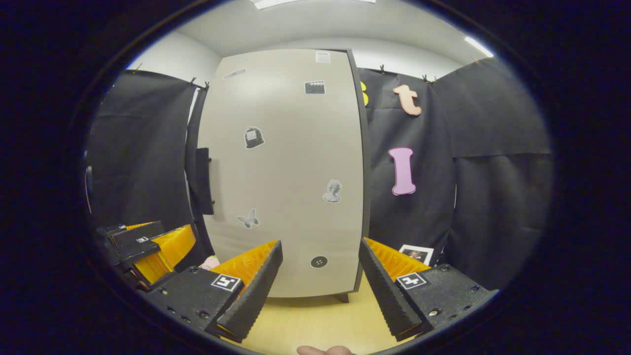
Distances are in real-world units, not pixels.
Q1. distance the spot at (253,258) and the spot at (368,153)
Reply in plain English.
A1. It comes to 28.6 centimetres.

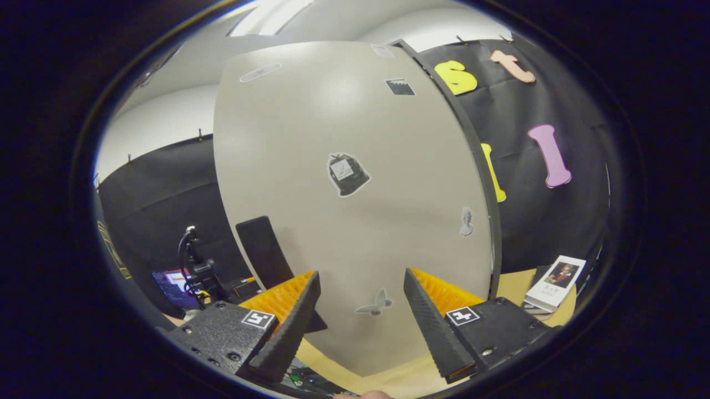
Q2. distance the spot at (503,160) and the spot at (212,244)
Reply in plain English.
A2. It comes to 119.2 centimetres.

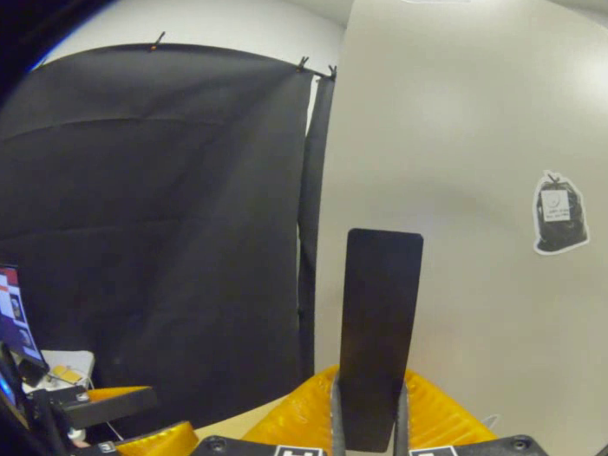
Q3. distance the spot at (475,81) and the spot at (386,303)
Reply in plain English.
A3. It comes to 23.4 centimetres.

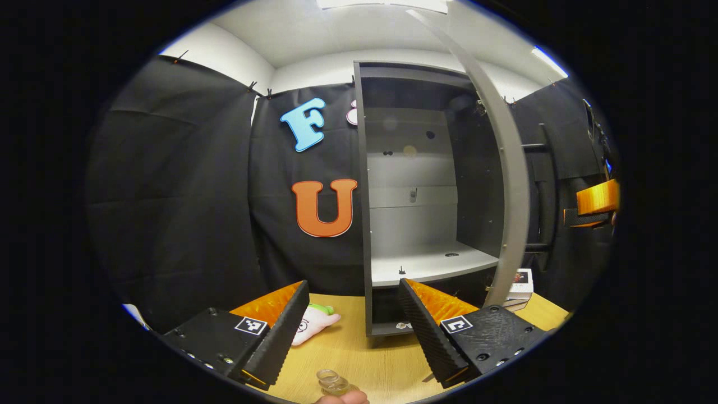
Q4. distance the spot at (323,133) and the spot at (318,116)
Reply in plain English.
A4. It comes to 13.9 centimetres.

